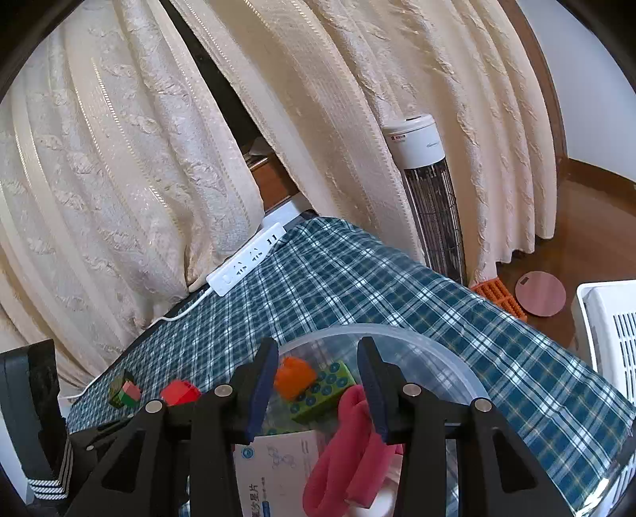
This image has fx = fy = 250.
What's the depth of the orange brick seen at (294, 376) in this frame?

Its depth is about 7.4 inches.

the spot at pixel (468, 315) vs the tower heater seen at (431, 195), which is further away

Looks like the tower heater seen at (431, 195).

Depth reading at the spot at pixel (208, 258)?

It's 19.6 inches away.

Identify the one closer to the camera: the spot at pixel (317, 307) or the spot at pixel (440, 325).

Closer: the spot at pixel (440, 325)

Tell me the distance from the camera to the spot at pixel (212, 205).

Roughly 14.7 inches from the viewpoint.

